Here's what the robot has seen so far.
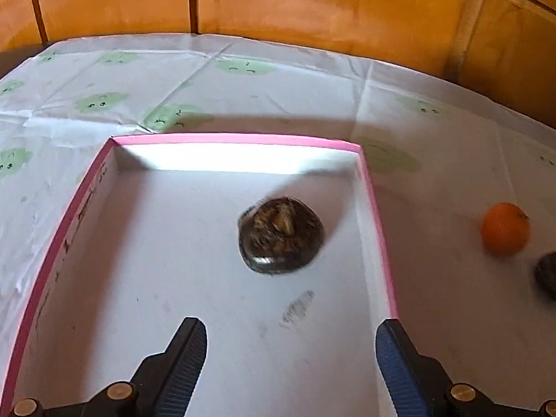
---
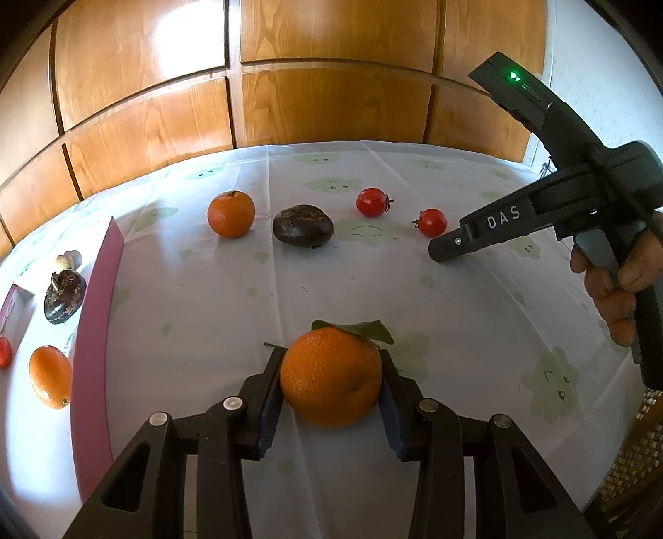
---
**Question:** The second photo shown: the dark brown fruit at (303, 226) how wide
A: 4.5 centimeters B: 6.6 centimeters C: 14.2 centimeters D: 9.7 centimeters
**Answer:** A

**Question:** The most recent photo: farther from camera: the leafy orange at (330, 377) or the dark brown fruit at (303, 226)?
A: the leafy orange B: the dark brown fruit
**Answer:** B

